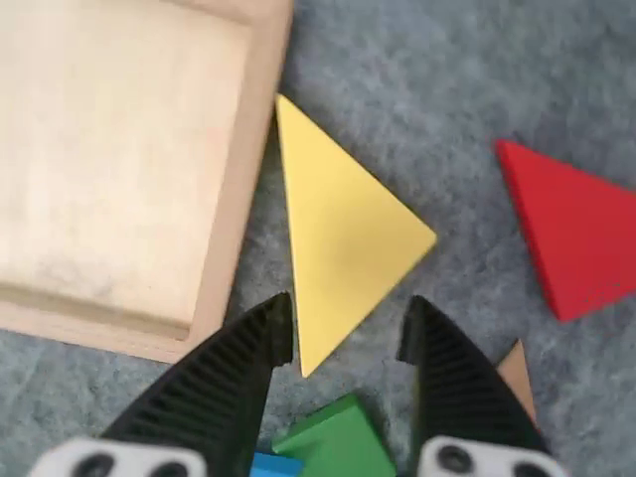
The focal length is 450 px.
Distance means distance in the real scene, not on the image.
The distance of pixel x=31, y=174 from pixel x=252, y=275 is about 3.1 inches.
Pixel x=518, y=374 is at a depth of 6.7 inches.
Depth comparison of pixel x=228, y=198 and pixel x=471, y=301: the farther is pixel x=471, y=301.
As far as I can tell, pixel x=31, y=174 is 5.7 inches from the camera.
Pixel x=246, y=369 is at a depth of 3.8 inches.
